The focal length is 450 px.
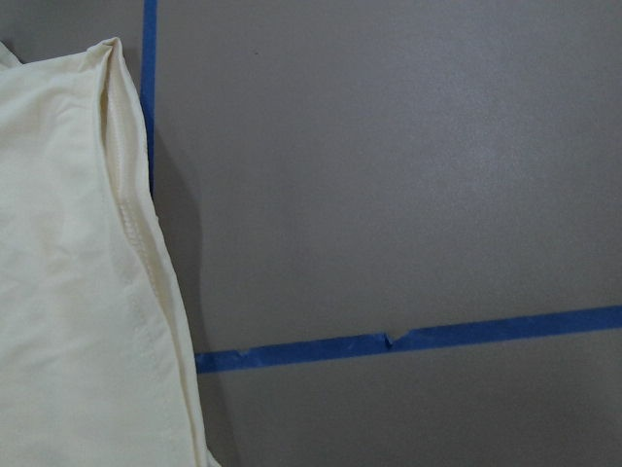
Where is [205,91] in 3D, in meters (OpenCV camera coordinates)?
(-0.068, -0.089, 0.285)

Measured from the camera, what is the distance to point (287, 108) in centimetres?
27.0

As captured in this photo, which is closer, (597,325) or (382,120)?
(597,325)

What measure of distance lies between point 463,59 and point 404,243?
116 mm

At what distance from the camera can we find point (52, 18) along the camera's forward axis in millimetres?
333

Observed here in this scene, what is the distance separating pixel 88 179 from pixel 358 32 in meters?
0.188

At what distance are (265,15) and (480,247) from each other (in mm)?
202

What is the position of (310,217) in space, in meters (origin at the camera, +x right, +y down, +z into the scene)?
(-0.001, -0.008, 0.245)

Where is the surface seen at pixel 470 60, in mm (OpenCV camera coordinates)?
(91, -98, 258)

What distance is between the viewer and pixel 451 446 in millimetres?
197

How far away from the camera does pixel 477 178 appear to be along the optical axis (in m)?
0.235

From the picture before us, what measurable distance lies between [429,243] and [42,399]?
8.39 inches

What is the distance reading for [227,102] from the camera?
0.279 metres

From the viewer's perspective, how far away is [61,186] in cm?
27.7

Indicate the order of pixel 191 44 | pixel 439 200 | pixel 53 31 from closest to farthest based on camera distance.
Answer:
pixel 439 200
pixel 191 44
pixel 53 31

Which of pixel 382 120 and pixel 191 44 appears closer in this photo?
pixel 382 120

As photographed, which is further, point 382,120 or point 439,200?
point 382,120

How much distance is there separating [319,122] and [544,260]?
0.141 metres

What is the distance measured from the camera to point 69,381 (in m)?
0.229

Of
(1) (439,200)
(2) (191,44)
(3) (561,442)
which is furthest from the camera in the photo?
(2) (191,44)

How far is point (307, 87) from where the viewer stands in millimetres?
272

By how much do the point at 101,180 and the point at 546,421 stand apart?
265 mm

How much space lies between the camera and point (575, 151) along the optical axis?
230mm
